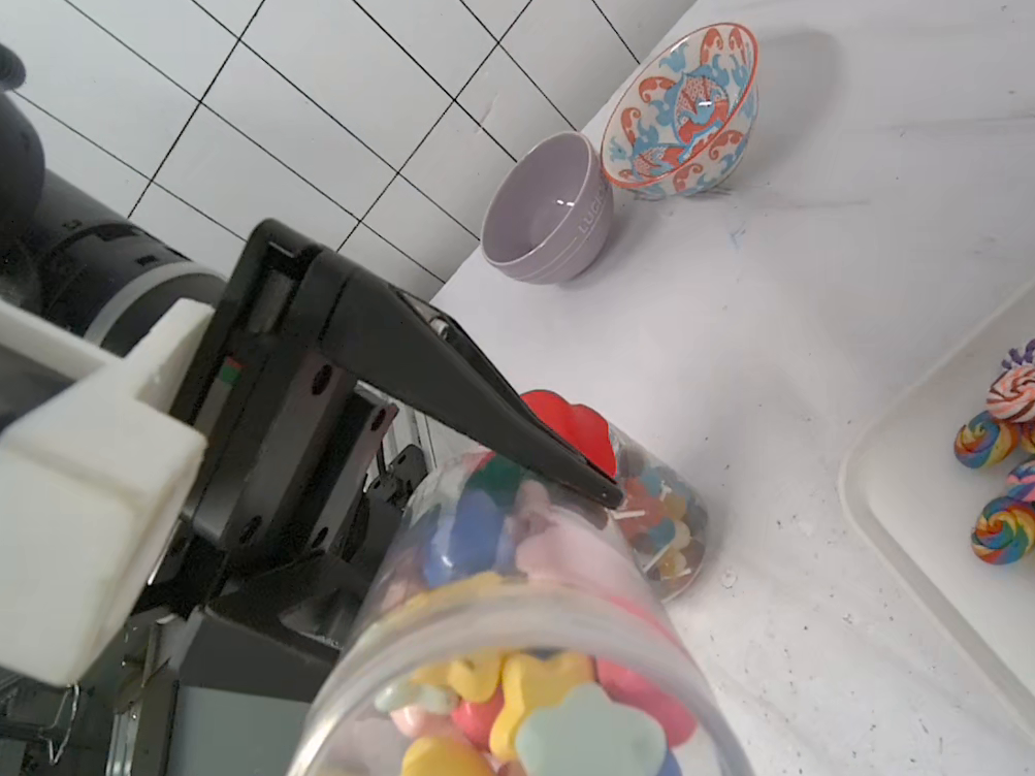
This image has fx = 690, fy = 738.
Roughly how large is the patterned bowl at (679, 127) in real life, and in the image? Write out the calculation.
Real size ≈ 12.4 cm
Opposite edges: (644, 197), (732, 23)
Size in pixels = √((732 − 644)² + (197 − 23)²) = 195 px
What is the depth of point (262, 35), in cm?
57.2
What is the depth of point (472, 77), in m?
0.639
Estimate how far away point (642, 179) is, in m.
0.505
